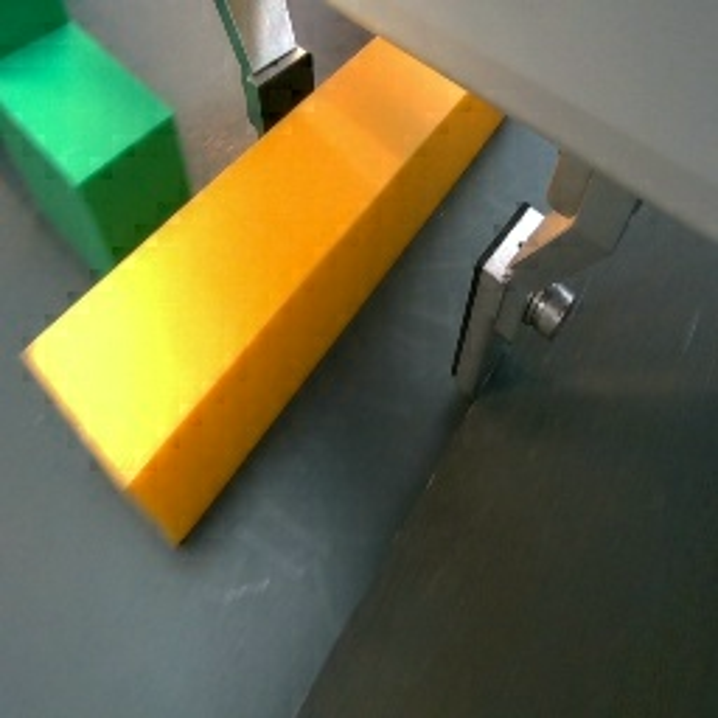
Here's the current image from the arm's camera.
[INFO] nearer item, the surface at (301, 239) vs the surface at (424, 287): the surface at (301, 239)
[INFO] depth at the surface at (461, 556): 0.10 metres
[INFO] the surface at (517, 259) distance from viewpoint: 0.10 metres
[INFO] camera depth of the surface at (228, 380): 0.10 metres
